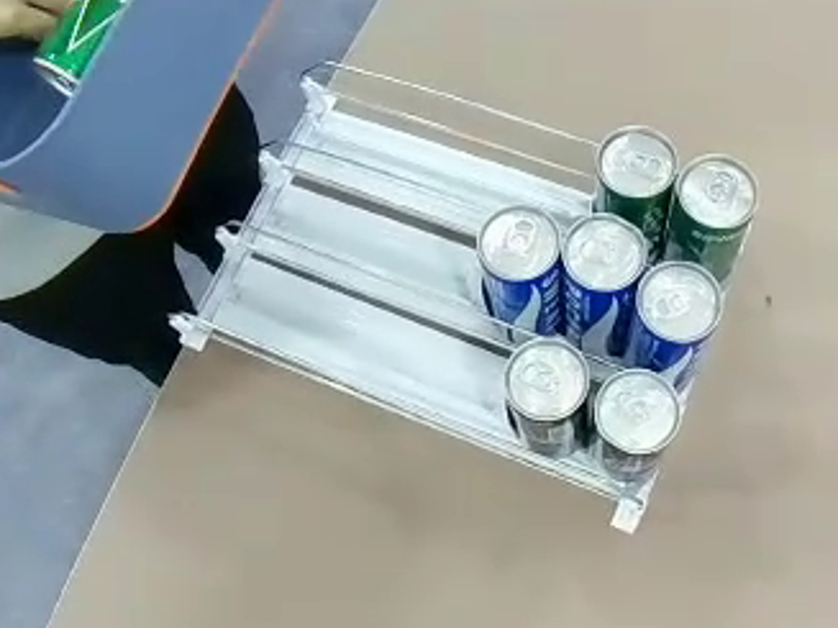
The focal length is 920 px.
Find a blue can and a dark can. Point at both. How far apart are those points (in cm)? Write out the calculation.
Blue can: at (606, 249), depth ~ 54.7 cm
Dark can: at (549, 378), depth ~ 54.7 cm
Difference across the image ~ 8.5 cm
Depth difference = 54.7 - 54.7 = 0.0 cm
Straight-line distance = sqrt(difference across the image**2 + depth difference**2) = sqrt(8.5**2 + 0.0**2) = 8.5 cm
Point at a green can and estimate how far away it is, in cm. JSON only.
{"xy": [75, 32], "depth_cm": 47.5}
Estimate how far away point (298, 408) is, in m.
0.69
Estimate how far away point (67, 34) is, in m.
0.47
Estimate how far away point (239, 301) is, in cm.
71.5
